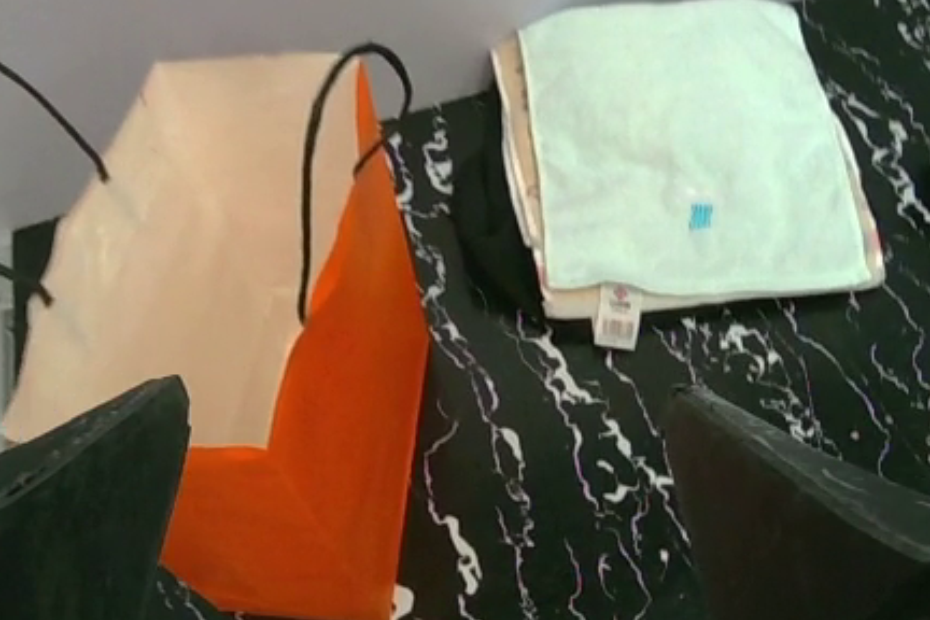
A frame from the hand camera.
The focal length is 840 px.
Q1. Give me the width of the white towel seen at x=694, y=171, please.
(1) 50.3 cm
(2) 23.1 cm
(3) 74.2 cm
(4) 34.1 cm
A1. 2

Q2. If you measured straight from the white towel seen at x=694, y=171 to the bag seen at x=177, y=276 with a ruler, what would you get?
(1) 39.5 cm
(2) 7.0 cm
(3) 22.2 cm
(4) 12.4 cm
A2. 1

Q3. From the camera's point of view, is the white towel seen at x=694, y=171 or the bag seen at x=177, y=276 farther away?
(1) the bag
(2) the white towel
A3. 2

